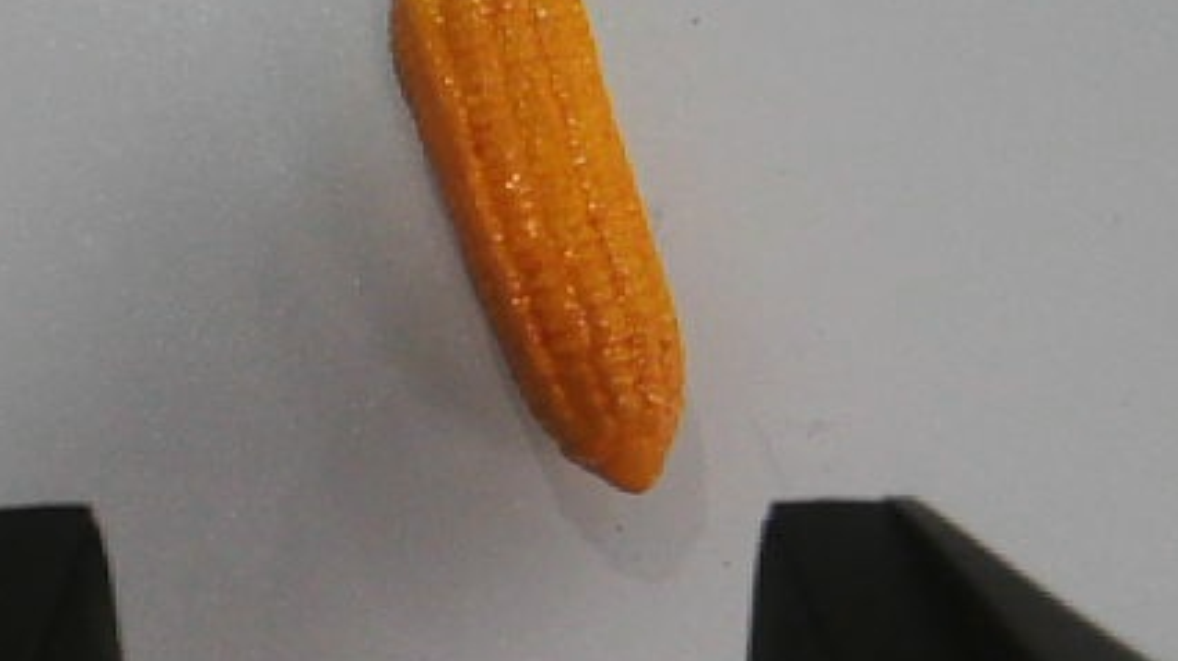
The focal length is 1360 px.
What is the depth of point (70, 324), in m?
0.329
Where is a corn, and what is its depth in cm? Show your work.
Position in the image: (540, 192)
Opposite edges: (453, 229), (633, 176)
Size in pixels = √((633 - 453)² + (229 - 176)²) = 188 px
Real size ≈ 4.1 cm
Distance from the camera = focal length · real size / size in pixels = 1360 · 4.1 / 188 = 29.7 cm
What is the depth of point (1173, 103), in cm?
33.5
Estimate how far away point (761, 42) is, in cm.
34.3
